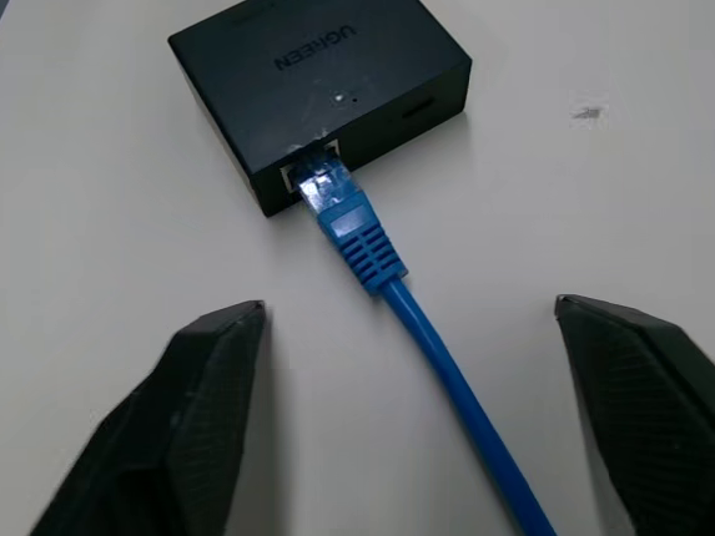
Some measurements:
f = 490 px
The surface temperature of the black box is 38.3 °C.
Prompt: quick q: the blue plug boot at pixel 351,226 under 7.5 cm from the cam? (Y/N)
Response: N

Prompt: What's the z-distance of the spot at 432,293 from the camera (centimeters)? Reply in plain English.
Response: I'd say 10.7 cm.

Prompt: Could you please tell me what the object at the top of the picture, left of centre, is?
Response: It is a small black electronic device in a box-shaped case.

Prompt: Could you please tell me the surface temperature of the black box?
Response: The surface temperature of the black box is 38.3 °C.

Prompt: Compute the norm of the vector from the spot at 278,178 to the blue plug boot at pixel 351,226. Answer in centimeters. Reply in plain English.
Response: Estimated: 1.9 cm.

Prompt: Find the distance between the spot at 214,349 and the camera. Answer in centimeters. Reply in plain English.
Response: Estimated at 7.3 cm.

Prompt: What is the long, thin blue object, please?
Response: An Ethernet cable

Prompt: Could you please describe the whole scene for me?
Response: A small black box marked UGREEN sits on a pale, smooth surface with a blue network cable plugged into it. Two dark gripper fingers reach in from the lower left and right, on either side of the cable. There is a small dark scuff on the surface at the upper right.

